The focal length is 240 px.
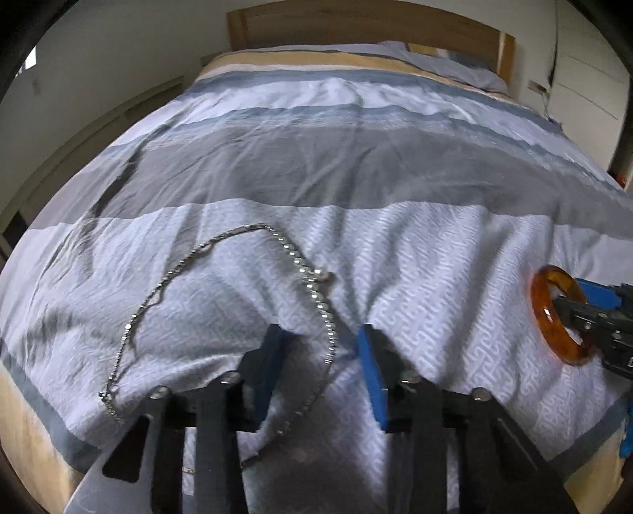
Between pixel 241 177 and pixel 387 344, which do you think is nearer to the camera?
pixel 387 344

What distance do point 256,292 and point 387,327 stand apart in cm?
6.5

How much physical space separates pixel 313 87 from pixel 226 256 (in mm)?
508

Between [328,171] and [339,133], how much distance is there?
90 millimetres

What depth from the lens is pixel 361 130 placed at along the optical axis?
0.245 metres

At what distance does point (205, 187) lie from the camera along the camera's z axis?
181mm

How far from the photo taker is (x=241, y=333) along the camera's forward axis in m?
0.105

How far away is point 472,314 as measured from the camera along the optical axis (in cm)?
10.6

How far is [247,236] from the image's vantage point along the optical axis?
0.142 m

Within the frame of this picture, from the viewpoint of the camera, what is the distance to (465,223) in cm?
14.3

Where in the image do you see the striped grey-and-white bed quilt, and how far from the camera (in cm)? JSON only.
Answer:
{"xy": [396, 237], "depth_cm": 14.0}

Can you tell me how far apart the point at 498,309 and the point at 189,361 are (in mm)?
159

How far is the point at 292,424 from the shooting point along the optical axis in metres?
0.081

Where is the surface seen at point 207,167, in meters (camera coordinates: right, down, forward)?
(-0.111, -0.099, 0.202)

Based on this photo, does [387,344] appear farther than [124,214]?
No

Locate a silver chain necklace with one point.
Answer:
(318, 297)

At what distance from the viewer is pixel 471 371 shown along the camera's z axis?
9.0 cm

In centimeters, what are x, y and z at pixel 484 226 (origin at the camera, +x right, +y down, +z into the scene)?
(11.4, -3.0, 14.2)

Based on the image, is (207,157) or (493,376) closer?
(493,376)
